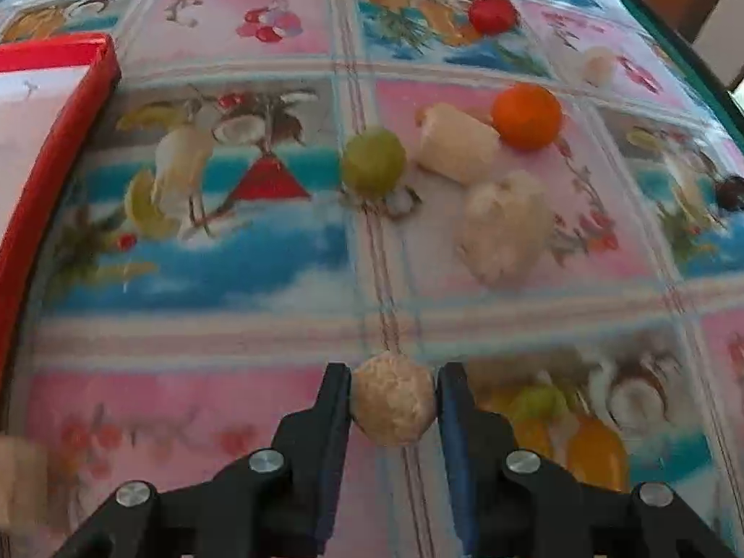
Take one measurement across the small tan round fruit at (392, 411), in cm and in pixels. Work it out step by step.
Actual size: about 2.6 cm
Endpoints: (392, 352), (392, 446)
Apparent size = 446 - 352 = 94 px
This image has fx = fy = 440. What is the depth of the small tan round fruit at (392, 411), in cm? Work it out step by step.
Distance from the camera = focal length * actual size / apparent size = 440 * 2.6 / 94 = 12.2 cm
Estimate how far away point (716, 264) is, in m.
0.20
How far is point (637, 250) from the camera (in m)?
0.19
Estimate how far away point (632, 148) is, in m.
0.24
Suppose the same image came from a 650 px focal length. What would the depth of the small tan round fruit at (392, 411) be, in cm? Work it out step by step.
Distance from the camera = focal length * actual size / apparent size = 650 * 2.6 / 94 = 18.0 cm
